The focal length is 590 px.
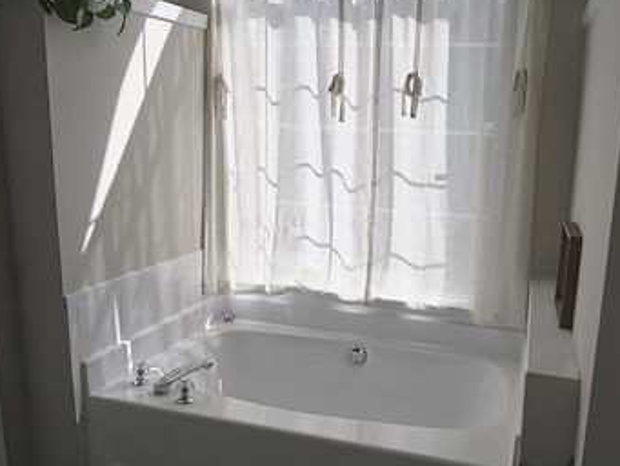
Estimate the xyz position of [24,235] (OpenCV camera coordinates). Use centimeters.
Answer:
(-96, 1, 208)

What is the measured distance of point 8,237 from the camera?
210 cm

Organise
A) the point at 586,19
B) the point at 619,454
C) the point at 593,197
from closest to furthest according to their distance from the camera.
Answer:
1. the point at 619,454
2. the point at 593,197
3. the point at 586,19

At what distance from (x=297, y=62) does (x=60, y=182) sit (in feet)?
3.59

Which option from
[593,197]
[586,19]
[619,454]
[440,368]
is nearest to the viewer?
[619,454]

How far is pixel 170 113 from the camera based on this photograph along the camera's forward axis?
2.55 meters

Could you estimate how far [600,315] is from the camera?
1224mm

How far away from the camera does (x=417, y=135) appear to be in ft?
8.01

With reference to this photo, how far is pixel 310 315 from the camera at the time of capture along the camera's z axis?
280cm

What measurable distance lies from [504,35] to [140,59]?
1.39 m

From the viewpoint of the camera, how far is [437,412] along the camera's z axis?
2503mm

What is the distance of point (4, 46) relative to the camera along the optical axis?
199 cm

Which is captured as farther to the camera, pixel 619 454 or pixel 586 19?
pixel 586 19

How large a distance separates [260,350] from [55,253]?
1.07 meters

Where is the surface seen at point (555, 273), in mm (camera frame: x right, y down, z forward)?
(1049, 175, 2461)

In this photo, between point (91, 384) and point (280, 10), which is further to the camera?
point (280, 10)

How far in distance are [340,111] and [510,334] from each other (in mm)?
1182

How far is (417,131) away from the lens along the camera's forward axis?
244cm

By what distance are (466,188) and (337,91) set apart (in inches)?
26.5

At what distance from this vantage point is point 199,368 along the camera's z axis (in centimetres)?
232

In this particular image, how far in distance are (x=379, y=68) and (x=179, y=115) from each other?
87 cm

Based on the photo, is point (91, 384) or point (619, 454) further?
point (91, 384)

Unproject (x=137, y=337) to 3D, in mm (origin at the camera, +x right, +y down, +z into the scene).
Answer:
(-672, 412, 2372)
